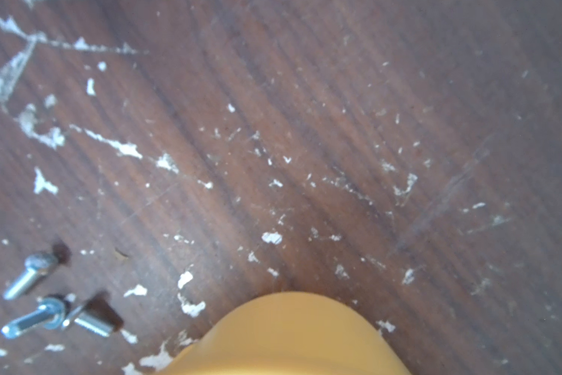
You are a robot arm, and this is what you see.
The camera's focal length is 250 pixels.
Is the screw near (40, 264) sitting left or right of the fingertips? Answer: Should be left.
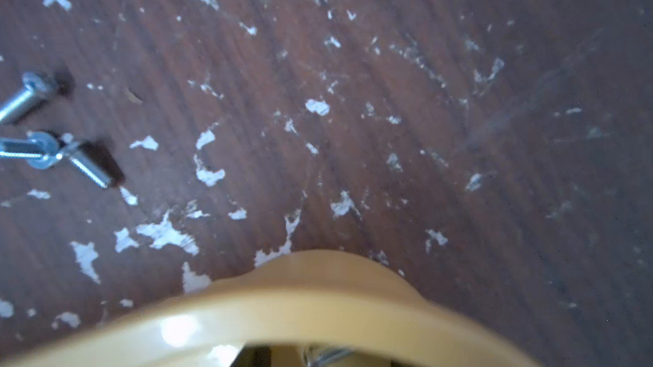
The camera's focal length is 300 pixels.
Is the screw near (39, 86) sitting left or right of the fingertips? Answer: Should be left.
